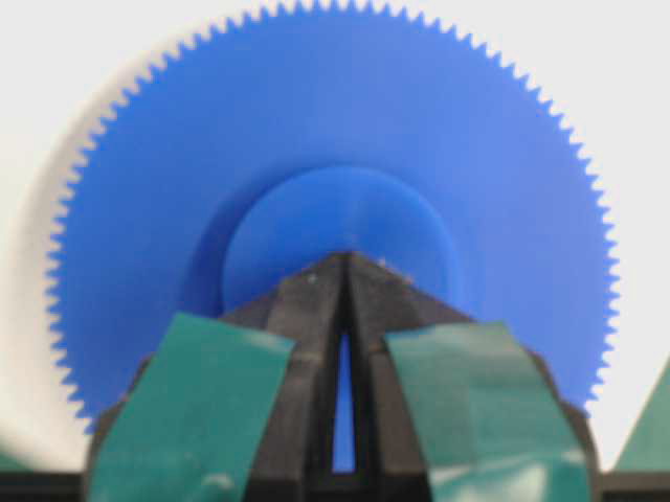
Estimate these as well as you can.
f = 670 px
how far the large gear at (x=336, y=135) from the surface at (x=173, y=265)
(in metres) Number only.
Answer:
0.050
Which is the closer of the two, the surface at (x=225, y=143) or the surface at (x=204, y=448)?
Answer:
surface at (x=204, y=448)
What's the camera depth reading for the surface at (x=498, y=146)? (in metres) Number only.
Answer:
0.162
Compute the depth of the large gear at (x=336, y=135) in camera coordinates. (in metres) Number only.
Answer:
0.161
Where along the depth axis is the surface at (x=350, y=127), counting from the camera? (in metres) Number only.
Answer:
0.161
distance from the surface at (x=350, y=127) to the surface at (x=476, y=76)? (in metres) Number only.
Answer:
0.033
Report the point-to-point distance between the surface at (x=580, y=314) and the surface at (x=498, y=146). (in metres) Number only.
Answer:
0.046
